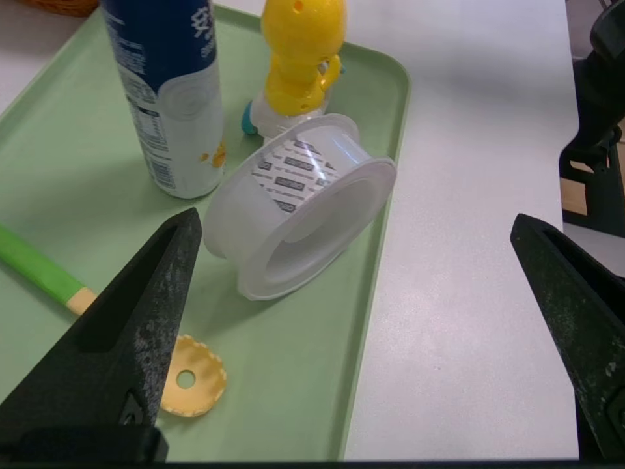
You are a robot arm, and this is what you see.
In the comparison between the cup at (300, 202) and the spot at pixel (327, 234), the closer to the camera is the cup at (300, 202).
The spot at pixel (512, 362) sits 10.4 inches from the camera.
The Euclidean distance from the cup at (300, 202) to the spot at pixel (228, 364) measures 4.4 inches.
In camera coordinates, the spot at pixel (440, 75) has a depth of 15.4 inches.
The distance between the camera and the spot at pixel (228, 364) comes out to 9.4 inches.
The spot at pixel (405, 180) has a depth from the camera of 12.8 inches.
